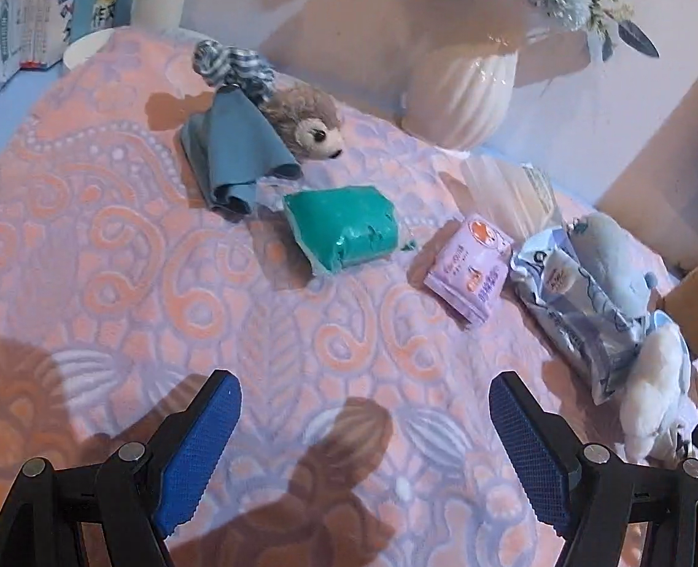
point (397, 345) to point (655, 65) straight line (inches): 19.4
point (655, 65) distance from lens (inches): 11.7
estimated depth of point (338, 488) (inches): 4.6
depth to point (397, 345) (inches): 6.6
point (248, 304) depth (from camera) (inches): 5.9
